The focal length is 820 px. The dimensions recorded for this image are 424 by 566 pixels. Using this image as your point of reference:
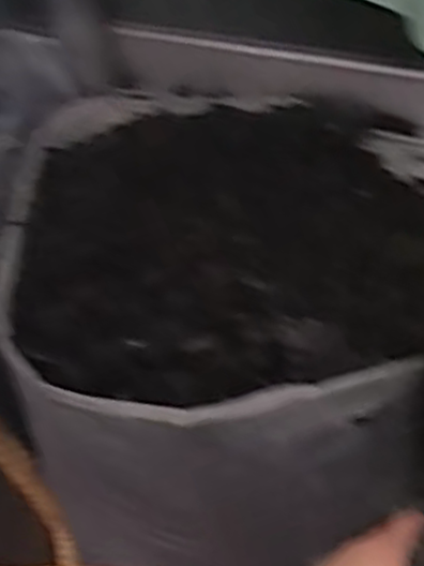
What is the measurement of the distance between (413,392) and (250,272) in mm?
201

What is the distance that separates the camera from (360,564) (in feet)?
1.838

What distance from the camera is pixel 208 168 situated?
933 millimetres

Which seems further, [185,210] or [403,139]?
[403,139]

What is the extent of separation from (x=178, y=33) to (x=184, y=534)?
60.9 cm

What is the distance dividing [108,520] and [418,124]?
1.943ft

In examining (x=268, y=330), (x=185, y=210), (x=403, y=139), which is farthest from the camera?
(x=403, y=139)

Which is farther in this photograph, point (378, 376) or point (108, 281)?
point (108, 281)

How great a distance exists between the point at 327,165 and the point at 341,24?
16.5cm

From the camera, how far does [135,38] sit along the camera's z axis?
108.1cm

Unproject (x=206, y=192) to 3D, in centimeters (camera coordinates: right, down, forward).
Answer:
(-0.5, -9.4, 90.2)

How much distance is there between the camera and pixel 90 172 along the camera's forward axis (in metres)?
0.945

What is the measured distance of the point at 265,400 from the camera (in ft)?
2.278

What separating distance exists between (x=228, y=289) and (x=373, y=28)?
0.380 meters

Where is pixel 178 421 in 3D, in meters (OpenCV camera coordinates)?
(-0.028, 0.117, 0.687)

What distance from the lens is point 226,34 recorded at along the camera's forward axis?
106.0cm

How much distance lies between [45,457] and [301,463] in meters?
0.280

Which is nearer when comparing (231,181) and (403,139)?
(231,181)

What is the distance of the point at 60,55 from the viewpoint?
113.9 cm

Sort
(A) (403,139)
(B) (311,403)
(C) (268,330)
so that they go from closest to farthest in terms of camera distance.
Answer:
(B) (311,403) < (C) (268,330) < (A) (403,139)

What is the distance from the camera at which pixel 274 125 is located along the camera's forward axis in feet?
3.276

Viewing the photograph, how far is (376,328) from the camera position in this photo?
2.491ft

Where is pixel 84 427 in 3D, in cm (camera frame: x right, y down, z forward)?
(-11.6, 13.2, 75.3)
